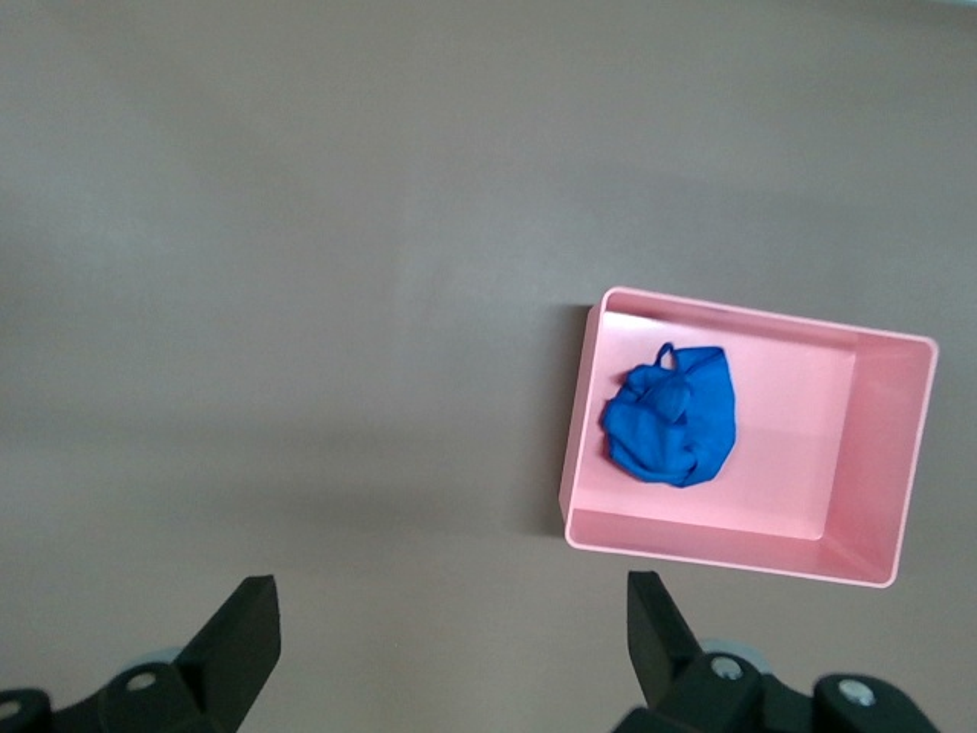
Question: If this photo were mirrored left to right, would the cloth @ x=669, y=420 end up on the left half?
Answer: yes

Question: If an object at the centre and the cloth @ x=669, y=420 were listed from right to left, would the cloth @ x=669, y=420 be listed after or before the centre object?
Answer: before

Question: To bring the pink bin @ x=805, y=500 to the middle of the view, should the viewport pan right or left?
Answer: right

